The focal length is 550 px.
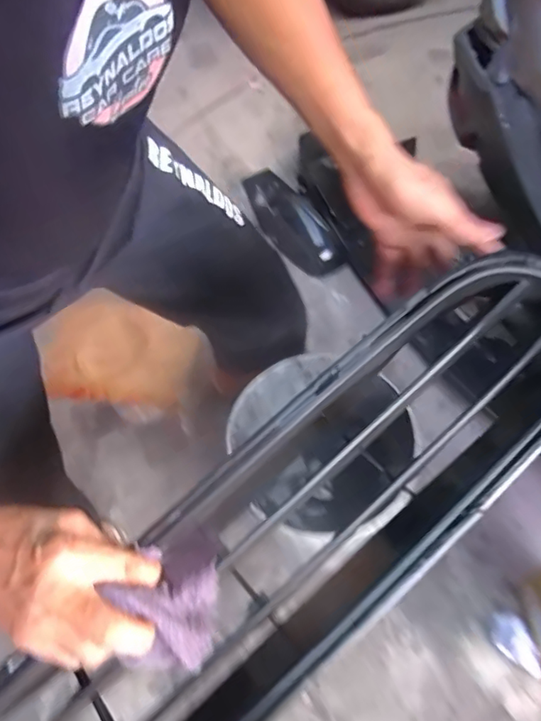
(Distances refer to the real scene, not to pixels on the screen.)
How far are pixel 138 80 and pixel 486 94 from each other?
3.258ft

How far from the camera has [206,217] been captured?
0.691m

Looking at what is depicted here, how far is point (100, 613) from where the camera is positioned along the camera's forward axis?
0.354 metres

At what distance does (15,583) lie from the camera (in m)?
0.366

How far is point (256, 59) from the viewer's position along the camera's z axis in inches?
19.52

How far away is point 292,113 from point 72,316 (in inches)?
42.91

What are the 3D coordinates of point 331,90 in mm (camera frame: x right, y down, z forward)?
(53, -236, 483)

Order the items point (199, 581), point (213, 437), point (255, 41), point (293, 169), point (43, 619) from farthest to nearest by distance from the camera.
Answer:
point (293, 169) > point (213, 437) > point (255, 41) > point (199, 581) > point (43, 619)

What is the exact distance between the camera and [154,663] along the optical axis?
399 millimetres

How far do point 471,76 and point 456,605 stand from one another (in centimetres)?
106.7

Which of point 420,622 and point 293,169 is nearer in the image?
point 420,622

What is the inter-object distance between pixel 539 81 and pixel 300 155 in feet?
2.233

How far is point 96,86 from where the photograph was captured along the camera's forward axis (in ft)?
0.972

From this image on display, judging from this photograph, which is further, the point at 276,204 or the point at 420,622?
the point at 276,204

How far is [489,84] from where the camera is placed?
1122 millimetres

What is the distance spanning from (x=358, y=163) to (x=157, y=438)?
0.874 metres

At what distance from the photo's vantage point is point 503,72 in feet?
3.726

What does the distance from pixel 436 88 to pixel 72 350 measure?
167.5 centimetres

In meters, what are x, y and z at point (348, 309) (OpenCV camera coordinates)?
(0.199, -0.132, 1.420)

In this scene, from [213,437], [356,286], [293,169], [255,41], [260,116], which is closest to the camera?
[255,41]

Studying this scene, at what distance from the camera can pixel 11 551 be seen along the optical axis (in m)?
0.378

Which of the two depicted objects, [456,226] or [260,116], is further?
[260,116]

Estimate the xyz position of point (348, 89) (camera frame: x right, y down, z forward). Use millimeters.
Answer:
(68, -236, 481)
